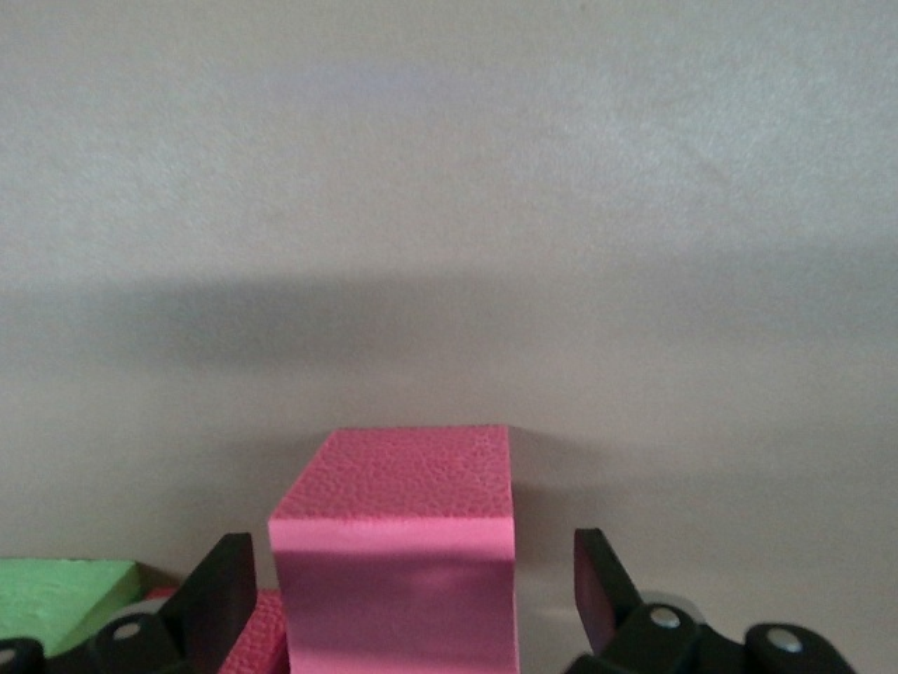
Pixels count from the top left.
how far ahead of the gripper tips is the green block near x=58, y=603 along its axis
0.8 in.
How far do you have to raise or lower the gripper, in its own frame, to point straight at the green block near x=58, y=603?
Down 1.3 in.
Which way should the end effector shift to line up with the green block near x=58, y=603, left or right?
Left.
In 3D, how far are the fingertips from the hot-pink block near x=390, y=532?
1.6 in.
